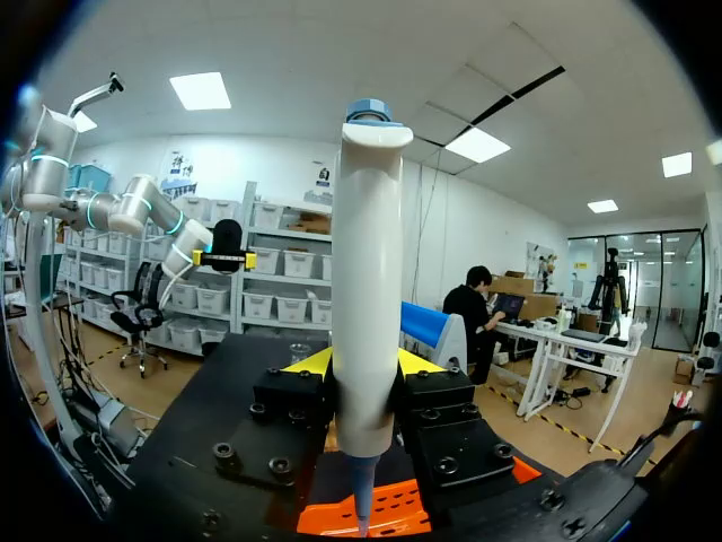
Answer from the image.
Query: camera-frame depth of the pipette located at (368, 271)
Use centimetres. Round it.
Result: Roughly 7 cm from the viewpoint.
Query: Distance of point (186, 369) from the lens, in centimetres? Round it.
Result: Somewhere near 156 cm.
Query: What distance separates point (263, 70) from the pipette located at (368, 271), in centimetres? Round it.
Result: About 226 cm, straight-line.
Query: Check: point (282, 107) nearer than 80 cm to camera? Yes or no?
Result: no
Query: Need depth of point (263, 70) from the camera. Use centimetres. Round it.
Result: 137 cm from the camera.
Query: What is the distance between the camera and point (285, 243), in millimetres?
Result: That's 2488 mm.
